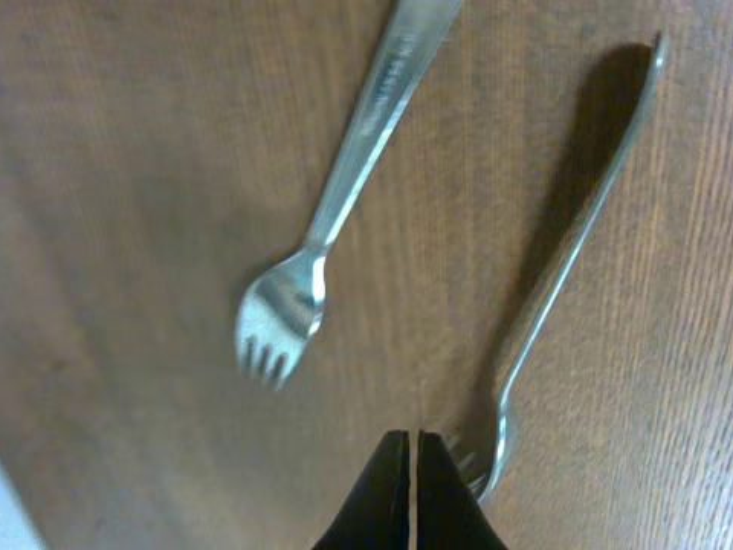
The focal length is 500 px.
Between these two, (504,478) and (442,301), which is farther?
(504,478)

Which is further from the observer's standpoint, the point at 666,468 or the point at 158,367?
the point at 158,367

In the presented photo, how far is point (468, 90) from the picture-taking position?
0.140 metres

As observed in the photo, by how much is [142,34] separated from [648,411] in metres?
0.210

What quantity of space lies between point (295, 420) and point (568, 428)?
11.1cm

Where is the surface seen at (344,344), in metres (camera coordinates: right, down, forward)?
(-0.008, 0.026, 0.190)

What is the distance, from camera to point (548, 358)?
0.549ft

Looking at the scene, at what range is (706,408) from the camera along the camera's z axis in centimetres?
15.8

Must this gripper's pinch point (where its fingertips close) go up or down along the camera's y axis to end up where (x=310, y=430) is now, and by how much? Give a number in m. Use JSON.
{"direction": "down", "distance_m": 0.032}

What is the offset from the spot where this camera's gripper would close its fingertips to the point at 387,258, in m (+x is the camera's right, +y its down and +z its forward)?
(0.000, -0.040, 0.075)

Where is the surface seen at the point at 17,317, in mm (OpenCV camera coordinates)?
(-157, 19, 237)

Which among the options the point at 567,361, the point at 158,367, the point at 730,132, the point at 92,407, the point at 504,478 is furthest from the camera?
the point at 92,407

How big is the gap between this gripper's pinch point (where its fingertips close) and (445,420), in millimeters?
102

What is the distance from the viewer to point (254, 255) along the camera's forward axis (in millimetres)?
185

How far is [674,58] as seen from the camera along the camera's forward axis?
12.2 centimetres

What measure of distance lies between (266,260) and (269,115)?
2.02 inches

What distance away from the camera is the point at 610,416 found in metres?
0.170

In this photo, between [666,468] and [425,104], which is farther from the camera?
[666,468]

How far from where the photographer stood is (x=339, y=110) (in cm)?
15.4

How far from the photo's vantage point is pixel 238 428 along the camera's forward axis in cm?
22.6

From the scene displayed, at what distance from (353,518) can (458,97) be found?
4.64 inches

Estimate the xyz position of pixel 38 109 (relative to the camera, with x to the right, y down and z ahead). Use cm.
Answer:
(-11.7, -5.9, 18.6)

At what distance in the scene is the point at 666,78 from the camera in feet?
0.406

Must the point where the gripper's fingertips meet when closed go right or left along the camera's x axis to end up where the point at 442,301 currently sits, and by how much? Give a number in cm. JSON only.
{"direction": "right", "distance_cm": 1.9}

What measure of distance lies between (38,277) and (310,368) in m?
0.125

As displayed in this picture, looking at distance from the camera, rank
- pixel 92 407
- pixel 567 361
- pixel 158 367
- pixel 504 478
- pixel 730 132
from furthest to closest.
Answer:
pixel 92 407 → pixel 158 367 → pixel 504 478 → pixel 567 361 → pixel 730 132

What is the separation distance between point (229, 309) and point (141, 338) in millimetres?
49
